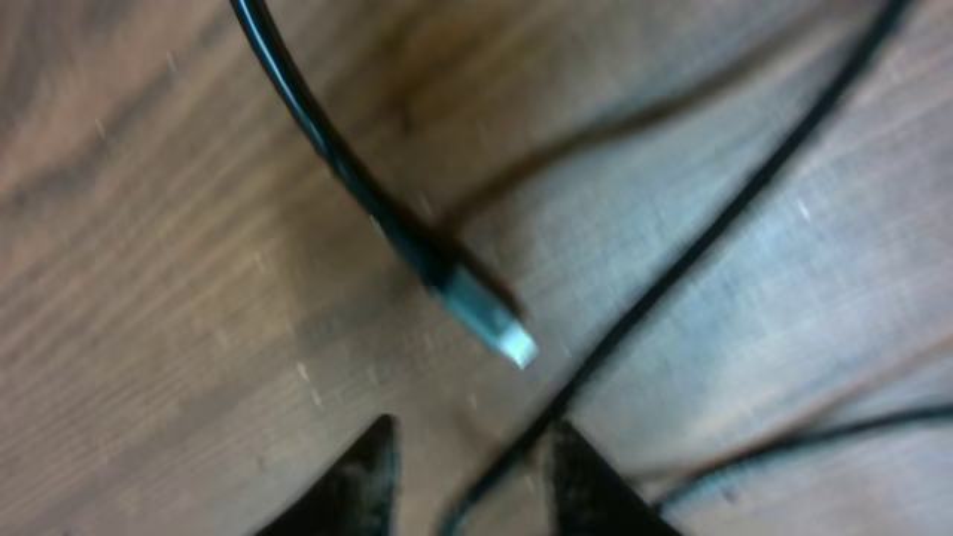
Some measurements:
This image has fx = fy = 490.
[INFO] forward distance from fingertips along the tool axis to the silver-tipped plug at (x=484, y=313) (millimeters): 32
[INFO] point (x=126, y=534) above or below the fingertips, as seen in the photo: below
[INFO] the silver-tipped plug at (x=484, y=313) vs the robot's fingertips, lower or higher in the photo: higher
